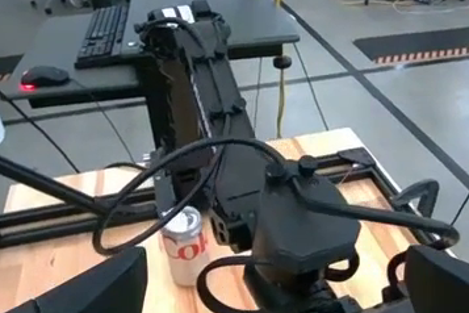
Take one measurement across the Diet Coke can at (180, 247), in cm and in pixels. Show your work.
Physical size ≈ 6.2 cm
Endpoints: (165, 251), (206, 242)
Apparent size = sqrt((206 - 165)^2 + (251 - 242)^2) = 42 px
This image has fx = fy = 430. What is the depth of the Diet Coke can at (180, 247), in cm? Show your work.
Depth = focal length * physical size / apparent size = 430 * 6.2 / 42 = 63.5 cm
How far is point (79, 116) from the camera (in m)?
2.76
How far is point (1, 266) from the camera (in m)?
0.72
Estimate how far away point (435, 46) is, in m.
3.47
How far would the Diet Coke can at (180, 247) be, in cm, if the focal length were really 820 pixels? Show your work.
Depth = focal length * physical size / apparent size = 820 * 6.2 / 42 = 121.0 cm
